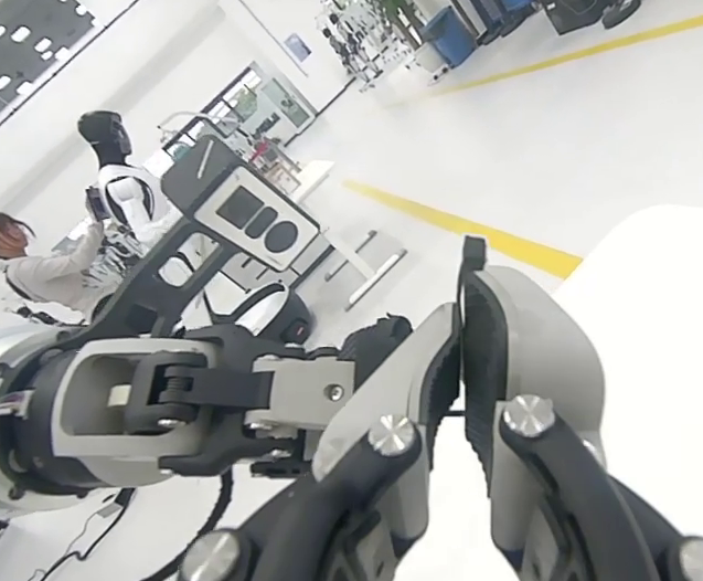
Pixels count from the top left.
1. Tell me how far into the scene the surface at (283, 34) sits, measured from the camera. Measure in meters.
~6.93 metres
2. What's farther from the viewpoint: the surface at (617, 186) or the surface at (619, 293)?
the surface at (617, 186)
3. Looking at this photo, would you say the surface at (443, 182) is nearer to the camera than the surface at (151, 42)?
yes
4. The surface at (626, 212) is how far from the camera in meters?
~1.61 metres
5. How long would a straight line from the surface at (151, 42) to the surface at (619, 293) be in meters?
~7.53 metres
6. More than 2 metres between the camera and the surface at (636, 24)?
yes
7. How far is the surface at (443, 182) located from the surface at (617, 186) in meters?
~1.56 metres
8. How far is the surface at (636, 24) away from the surface at (626, 212) in meters?
~1.85 metres
